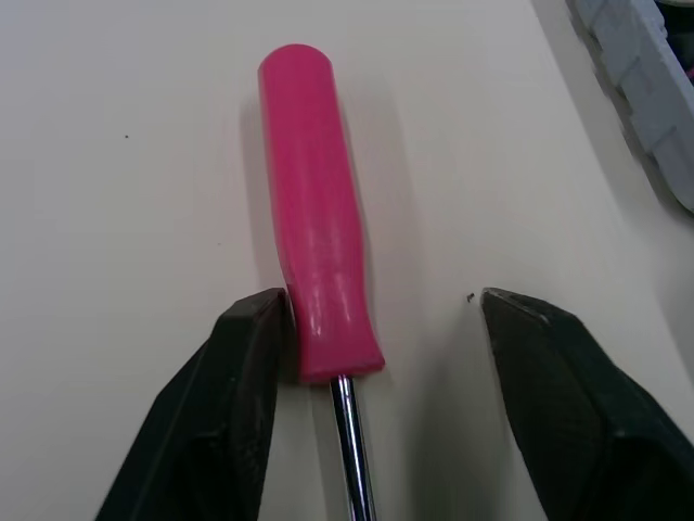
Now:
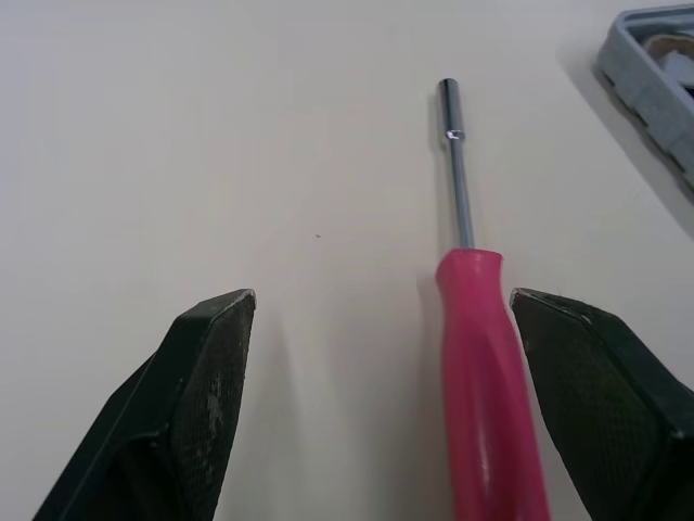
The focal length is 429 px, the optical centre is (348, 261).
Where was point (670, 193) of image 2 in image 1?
[607, 139]
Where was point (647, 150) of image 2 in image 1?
[596, 83]
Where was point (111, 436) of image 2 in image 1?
on the gripper
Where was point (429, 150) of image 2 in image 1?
hidden
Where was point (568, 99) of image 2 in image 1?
[512, 13]
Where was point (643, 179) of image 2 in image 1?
[576, 118]
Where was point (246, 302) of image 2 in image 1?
on the gripper
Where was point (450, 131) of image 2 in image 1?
moved
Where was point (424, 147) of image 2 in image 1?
hidden
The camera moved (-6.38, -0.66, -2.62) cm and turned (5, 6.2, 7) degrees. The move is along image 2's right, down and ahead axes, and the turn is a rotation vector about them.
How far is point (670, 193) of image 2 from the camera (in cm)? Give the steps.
Match in image 1: (607, 139)
Lens distortion: small
Without the rotation = (607, 139) rotated by (-5, -6.2, -7) degrees = (530, 159)
Disparity in x = 530 - 670 = -140 px
Pixels from centre = 530 - 348 = 182 px
Depth = (focal length * move right - pixels from centre * move ahead) / disparity = (429 * (-6.38) - 182 * (-2.62)) / (-140) = (-2737.02 - (-476.84)) / (-140) = -2260.18 / (-140) = 16.1 cm
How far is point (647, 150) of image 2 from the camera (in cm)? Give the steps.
Match in image 1: (596, 83)
Lens distortion: small
Without the rotation = (596, 83) rotated by (-5, -6.2, -7) degrees = (512, 110)
Disparity in x = 512 - 647 = -135 px
Pixels from centre = 512 - 348 = 164 px
Depth = (focal length * move right - pixels from centre * move ahead) / disparity = (429 * (-6.38) - 164 * (-2.62)) / (-135) = (-2737.02 - (-429.68)) / (-135) = -2307.34 / (-135) = 17.1 cm
